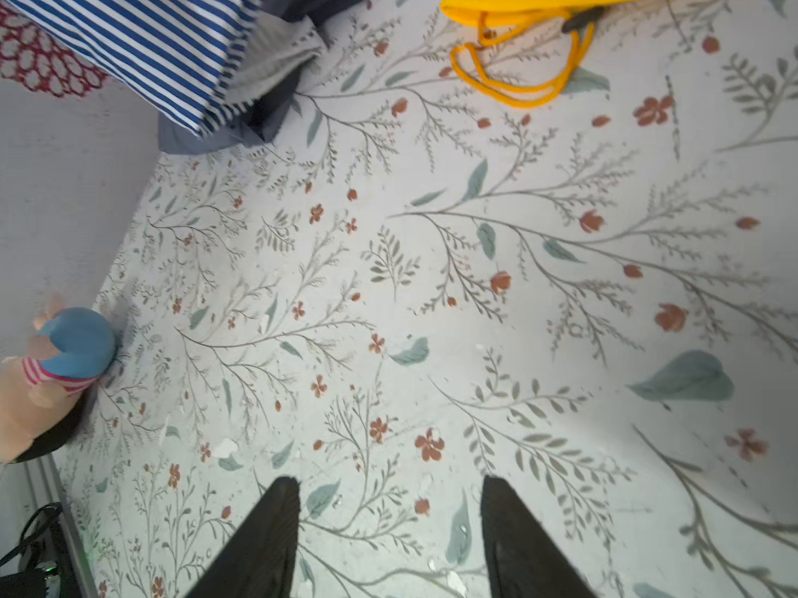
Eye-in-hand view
**Relative to my gripper, is the striped cloth located at (x=158, y=25) on the left or the right?**
left

**What distance separates the striped cloth located at (x=158, y=25) from the camera in centimetres? Leave out the unit.**
25.7

